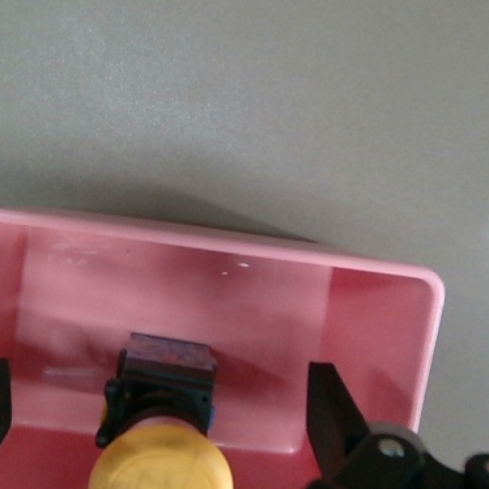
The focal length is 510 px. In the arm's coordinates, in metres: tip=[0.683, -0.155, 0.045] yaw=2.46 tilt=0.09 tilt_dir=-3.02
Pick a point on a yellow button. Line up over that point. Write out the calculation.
Yellow button: pixel (160, 468)
Where the gripper would land: (163, 374)
Error right in the picture ≈ -0.001 m
Error up in the picture ≈ -0.010 m
Picture right, in the arm's axes = (cos(yaw), sin(yaw)) = (cos(2.46), sin(2.46)) = (-0.777, 0.630)
Picture up, in the arm's axes = (-sin(yaw), cos(yaw)) = (-0.630, -0.777)
Move = error right × picture right + error up × picture up = -0.001 × (-0.777, 0.630) + (-0.010) × (-0.630, -0.777) = (0.007, 0.007) m
Goal = tip + move = (0.683, -0.155) + (0.007, 0.007) = (0.690, -0.148) m
Distance to move = √(0.007² + 0.007²) = 0.010 m
Lined up to begin with (within 0.02 m)? 0.010 < 0.02, so yes
